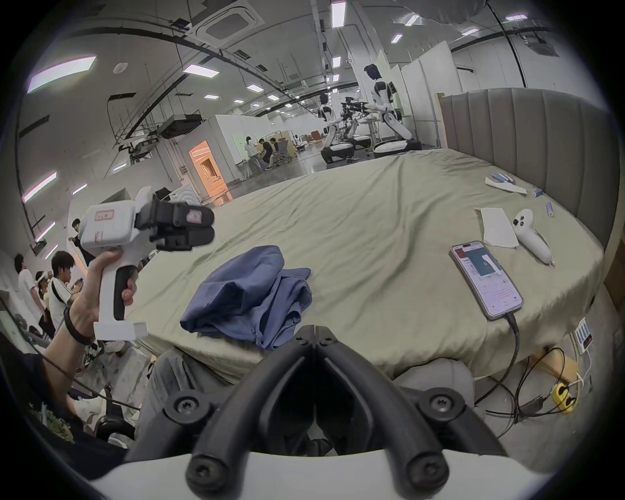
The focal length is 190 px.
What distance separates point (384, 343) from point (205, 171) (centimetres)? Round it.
876 centimetres
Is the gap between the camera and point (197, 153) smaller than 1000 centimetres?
Yes
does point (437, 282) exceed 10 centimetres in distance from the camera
Yes
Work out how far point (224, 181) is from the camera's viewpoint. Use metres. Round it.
6.99 metres
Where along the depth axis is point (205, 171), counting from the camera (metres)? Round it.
6.68 metres
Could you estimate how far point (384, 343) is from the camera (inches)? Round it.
8 inches
